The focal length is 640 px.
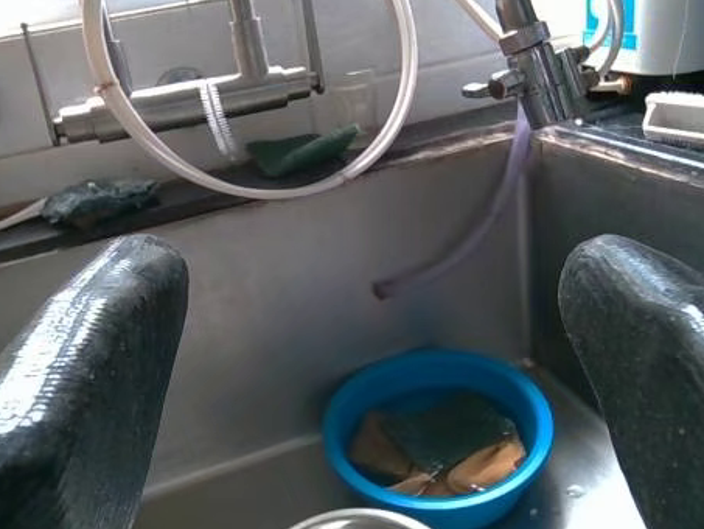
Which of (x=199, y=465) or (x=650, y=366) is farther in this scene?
(x=199, y=465)

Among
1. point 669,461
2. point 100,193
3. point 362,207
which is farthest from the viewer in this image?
point 362,207

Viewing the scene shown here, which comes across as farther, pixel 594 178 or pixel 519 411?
pixel 519 411

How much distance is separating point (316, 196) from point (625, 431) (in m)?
0.376

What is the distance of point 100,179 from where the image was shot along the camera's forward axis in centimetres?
43.1

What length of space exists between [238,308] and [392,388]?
0.461 ft

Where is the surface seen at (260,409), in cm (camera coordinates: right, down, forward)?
(-7.3, 11.4, 49.1)

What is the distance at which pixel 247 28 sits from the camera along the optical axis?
408 mm

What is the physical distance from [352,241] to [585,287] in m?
0.377

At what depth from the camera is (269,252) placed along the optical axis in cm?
45.1

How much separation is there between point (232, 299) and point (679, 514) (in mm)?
402

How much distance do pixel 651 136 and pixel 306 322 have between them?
27.2 centimetres

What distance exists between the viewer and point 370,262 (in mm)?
480

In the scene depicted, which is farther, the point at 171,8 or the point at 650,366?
the point at 171,8

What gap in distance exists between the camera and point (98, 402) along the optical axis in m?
0.064

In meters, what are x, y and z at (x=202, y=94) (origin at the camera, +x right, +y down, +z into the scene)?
(-0.095, -0.109, 0.386)

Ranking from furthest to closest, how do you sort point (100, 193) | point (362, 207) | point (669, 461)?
point (362, 207) → point (100, 193) → point (669, 461)

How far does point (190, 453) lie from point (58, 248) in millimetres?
191

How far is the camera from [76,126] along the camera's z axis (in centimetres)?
38.9

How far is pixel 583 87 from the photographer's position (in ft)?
1.053

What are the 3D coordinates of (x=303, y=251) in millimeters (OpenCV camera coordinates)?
(-36, -10, 460)

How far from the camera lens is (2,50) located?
0.395 m

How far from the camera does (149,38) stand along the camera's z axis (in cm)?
43.2
